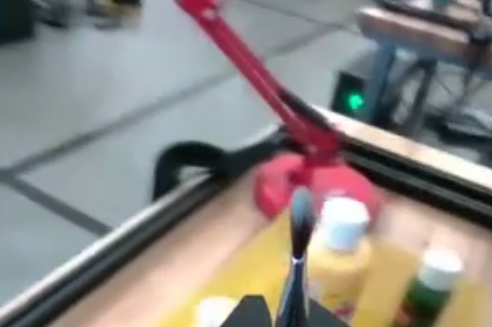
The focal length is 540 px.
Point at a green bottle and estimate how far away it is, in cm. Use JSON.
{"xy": [430, 289], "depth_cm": 41.1}
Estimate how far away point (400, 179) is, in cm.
70.3
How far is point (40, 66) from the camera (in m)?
3.012
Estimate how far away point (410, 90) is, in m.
2.429
